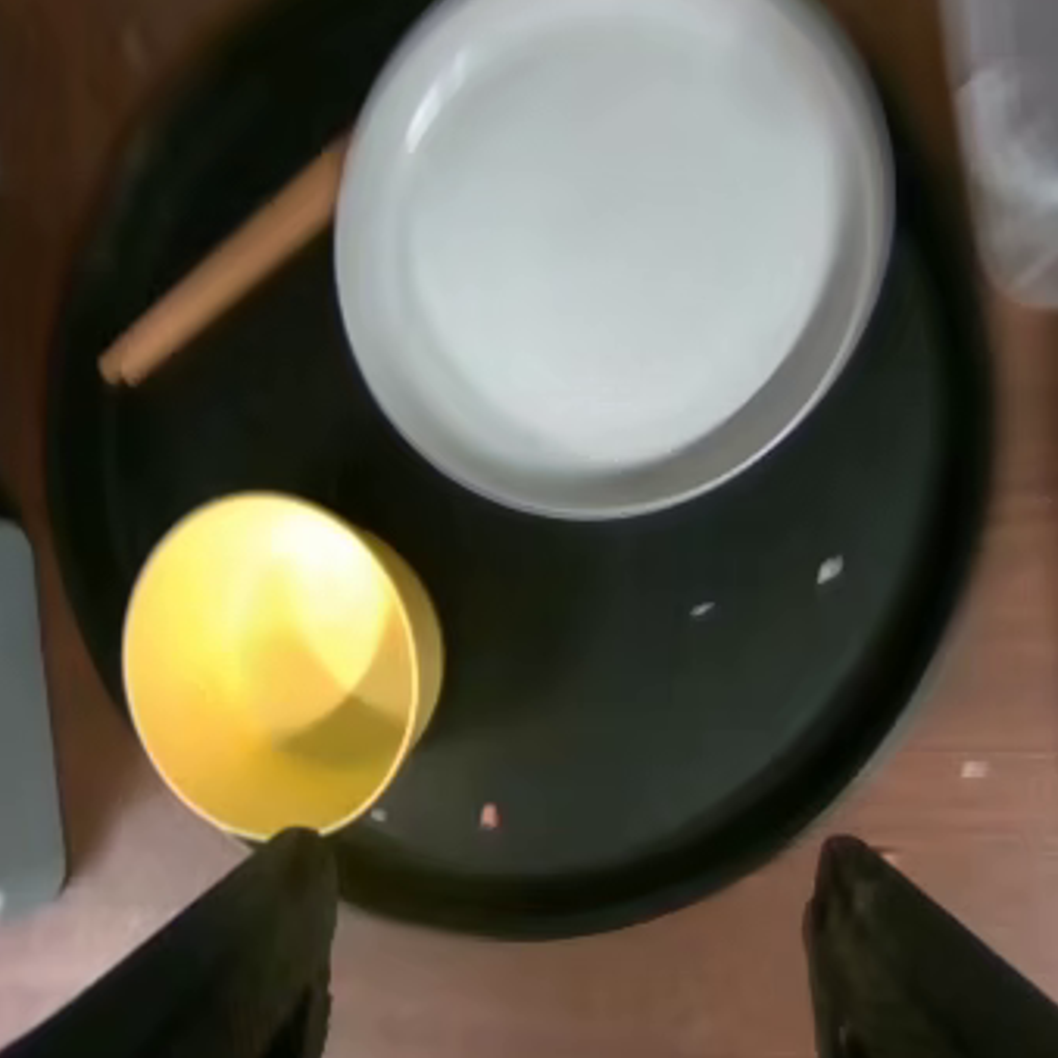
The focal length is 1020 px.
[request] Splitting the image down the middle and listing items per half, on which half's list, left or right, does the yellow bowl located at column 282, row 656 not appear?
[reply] right
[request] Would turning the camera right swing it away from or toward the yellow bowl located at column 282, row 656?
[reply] away from
